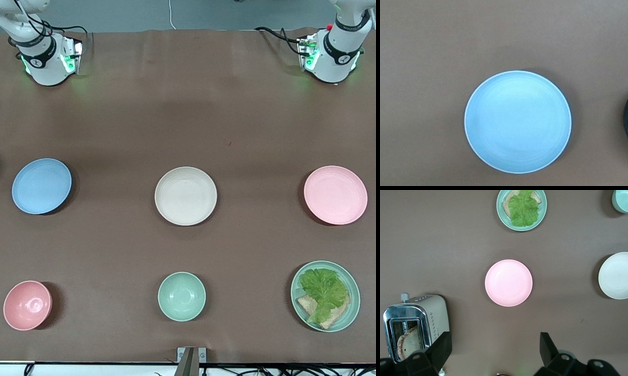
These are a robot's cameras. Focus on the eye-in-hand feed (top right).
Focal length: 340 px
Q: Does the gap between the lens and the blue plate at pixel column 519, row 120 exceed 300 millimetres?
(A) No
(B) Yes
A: B
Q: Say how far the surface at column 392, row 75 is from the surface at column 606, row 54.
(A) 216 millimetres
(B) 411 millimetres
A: B
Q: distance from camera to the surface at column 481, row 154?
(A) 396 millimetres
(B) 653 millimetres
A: B
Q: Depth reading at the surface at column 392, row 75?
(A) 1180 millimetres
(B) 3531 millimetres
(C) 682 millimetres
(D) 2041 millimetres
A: C
